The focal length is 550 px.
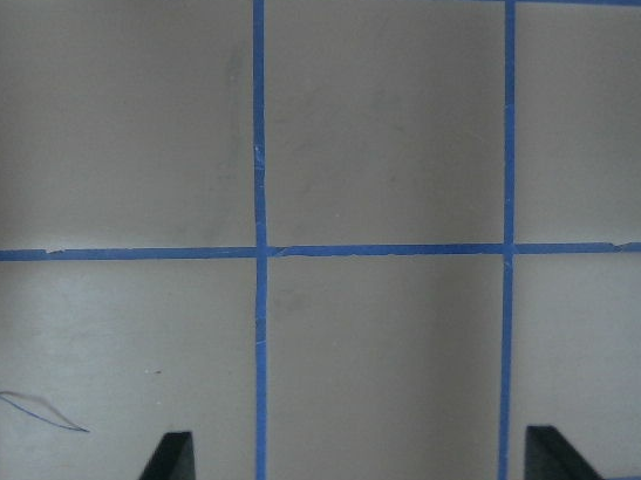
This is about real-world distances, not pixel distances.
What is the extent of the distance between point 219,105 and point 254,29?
7.6cm

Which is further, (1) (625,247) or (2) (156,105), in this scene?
(1) (625,247)

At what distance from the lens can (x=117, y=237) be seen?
19.28 inches

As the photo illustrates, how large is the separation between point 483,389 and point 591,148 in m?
0.258

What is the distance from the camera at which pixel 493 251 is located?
1.732 ft

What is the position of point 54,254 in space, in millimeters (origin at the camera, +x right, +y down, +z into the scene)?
(-238, 13, 485)

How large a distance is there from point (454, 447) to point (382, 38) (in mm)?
399

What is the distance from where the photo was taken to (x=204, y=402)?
505 millimetres

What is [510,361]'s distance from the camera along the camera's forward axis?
0.536 metres

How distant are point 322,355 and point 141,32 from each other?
0.337 meters

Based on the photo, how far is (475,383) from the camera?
53.3 centimetres

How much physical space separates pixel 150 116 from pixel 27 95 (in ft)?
0.350

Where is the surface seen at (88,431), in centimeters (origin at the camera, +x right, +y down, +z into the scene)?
(-21.2, 17.5, 49.5)

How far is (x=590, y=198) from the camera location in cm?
53.6

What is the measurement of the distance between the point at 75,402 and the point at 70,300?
94mm

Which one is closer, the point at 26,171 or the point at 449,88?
the point at 26,171

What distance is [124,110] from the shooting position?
19.10 inches

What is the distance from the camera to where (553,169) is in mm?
531

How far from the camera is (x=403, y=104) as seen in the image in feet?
1.680

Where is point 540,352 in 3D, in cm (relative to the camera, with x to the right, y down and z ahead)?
(21.7, 11.2, 53.8)
